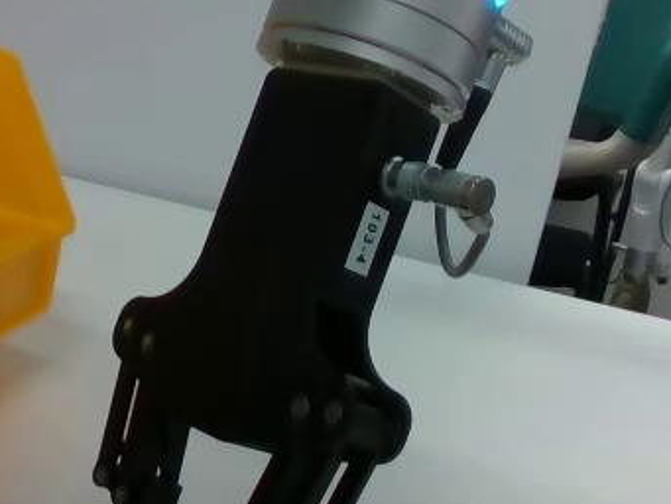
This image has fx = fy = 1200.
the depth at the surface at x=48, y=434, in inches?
16
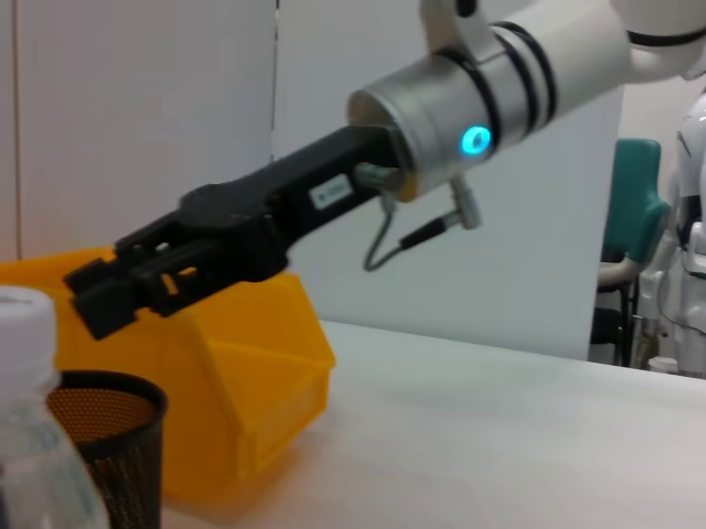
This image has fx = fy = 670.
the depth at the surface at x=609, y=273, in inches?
59
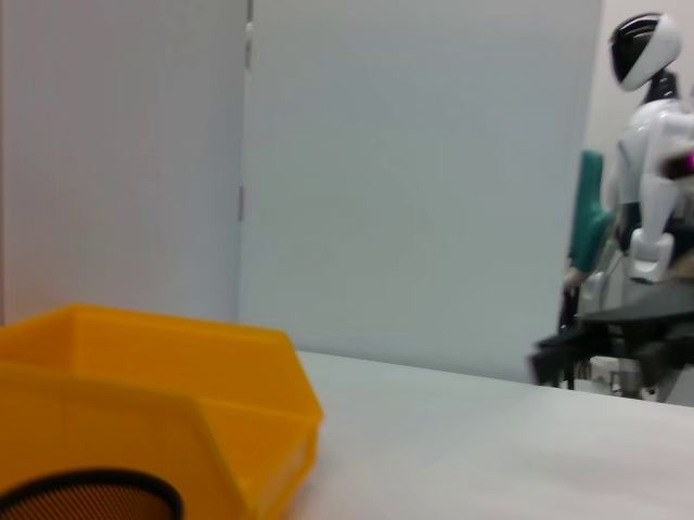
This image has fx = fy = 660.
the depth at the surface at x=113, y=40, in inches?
21
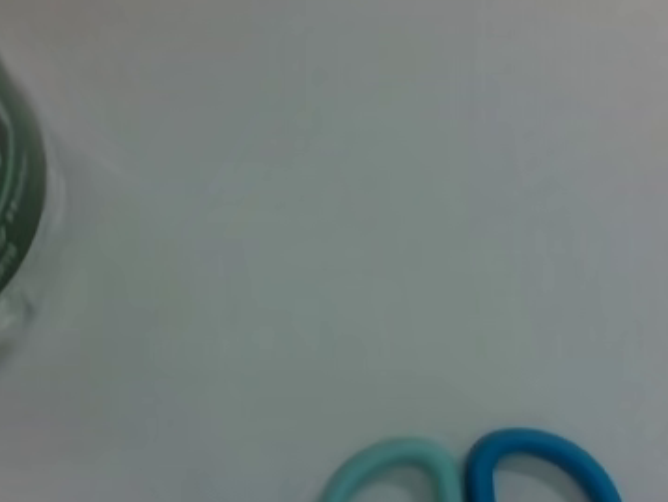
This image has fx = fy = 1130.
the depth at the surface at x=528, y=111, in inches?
9
